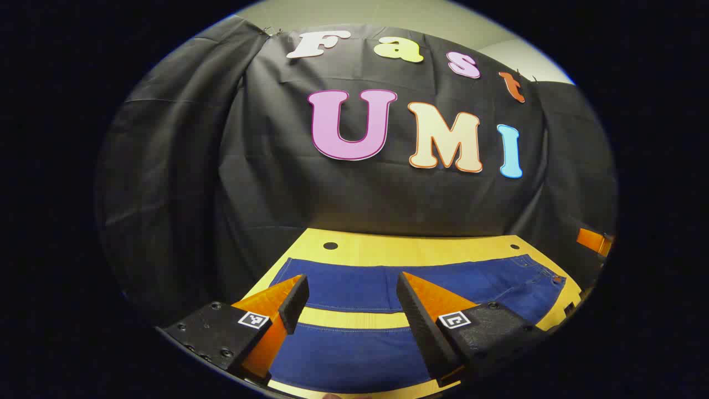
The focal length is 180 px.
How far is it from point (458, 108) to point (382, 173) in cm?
49.2

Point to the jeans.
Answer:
(360, 288)

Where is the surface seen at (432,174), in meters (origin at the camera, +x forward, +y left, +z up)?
(0.670, -0.321, 0.126)

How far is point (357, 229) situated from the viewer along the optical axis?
752 mm

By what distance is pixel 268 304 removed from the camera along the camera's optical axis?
79 mm

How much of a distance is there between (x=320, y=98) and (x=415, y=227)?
735mm

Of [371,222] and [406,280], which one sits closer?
[406,280]

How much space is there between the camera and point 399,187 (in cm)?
68.7

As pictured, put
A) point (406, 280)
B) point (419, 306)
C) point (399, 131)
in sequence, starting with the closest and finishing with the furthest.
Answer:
point (419, 306), point (406, 280), point (399, 131)

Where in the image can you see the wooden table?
(410, 247)

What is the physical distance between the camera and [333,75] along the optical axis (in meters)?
0.56

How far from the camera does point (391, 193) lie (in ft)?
2.28

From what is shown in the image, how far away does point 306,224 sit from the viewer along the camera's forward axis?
74.6 cm

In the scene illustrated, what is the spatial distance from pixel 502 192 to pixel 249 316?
0.99m

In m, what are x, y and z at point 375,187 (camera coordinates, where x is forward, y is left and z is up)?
(0.693, -0.084, 0.065)

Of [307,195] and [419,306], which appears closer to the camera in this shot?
[419,306]

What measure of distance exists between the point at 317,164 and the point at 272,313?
658 millimetres

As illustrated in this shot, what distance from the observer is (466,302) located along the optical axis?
0.07 meters

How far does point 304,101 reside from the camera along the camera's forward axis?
0.60m
